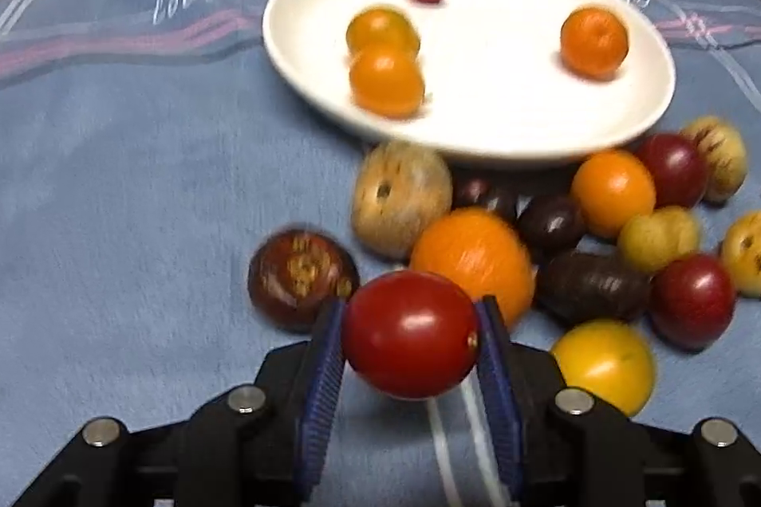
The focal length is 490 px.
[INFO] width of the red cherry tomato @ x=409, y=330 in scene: 30 mm
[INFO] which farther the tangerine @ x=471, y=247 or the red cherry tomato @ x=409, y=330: The tangerine
